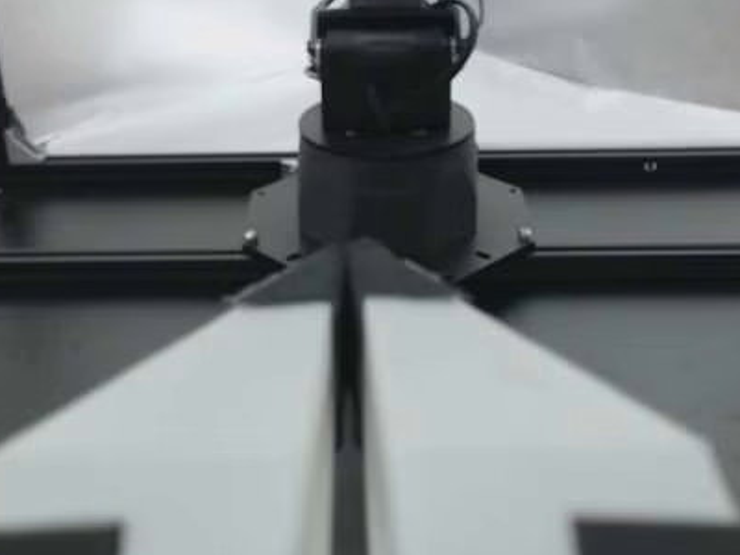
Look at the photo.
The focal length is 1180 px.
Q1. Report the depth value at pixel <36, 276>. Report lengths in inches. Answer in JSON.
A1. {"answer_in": 27.7}

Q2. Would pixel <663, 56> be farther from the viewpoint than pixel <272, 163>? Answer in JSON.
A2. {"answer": true}

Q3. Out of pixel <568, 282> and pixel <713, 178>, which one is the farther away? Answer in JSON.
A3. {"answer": "pixel <713, 178>"}

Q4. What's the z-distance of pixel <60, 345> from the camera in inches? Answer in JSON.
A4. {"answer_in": 25.5}

